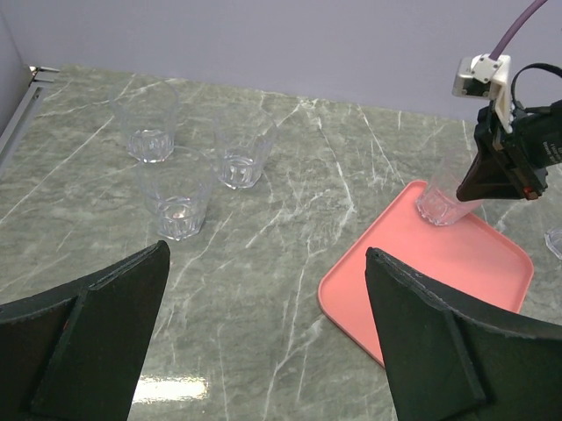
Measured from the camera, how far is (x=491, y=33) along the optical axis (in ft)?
1.91

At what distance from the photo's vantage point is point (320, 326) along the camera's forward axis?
39.9 cm

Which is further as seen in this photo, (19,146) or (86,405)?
(19,146)

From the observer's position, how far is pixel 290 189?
1.685 ft

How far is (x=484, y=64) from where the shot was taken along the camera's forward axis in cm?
32.3

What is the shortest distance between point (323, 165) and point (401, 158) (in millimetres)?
156

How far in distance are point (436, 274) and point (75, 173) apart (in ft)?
1.67

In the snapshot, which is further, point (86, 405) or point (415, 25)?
point (415, 25)

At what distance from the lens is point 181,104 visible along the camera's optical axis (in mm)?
573

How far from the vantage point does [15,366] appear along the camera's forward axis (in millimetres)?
65

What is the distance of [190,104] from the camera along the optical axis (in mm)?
577

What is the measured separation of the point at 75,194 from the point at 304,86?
42.9 centimetres

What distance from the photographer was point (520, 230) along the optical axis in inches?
22.26

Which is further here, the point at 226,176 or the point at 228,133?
the point at 228,133

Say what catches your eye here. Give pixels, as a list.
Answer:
- clear glass (439, 203)

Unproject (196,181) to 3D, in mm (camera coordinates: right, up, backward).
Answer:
(-117, 43, -484)

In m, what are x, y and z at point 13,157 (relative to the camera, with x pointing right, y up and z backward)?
(-0.351, 0.073, -0.448)

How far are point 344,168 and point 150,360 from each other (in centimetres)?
39.1
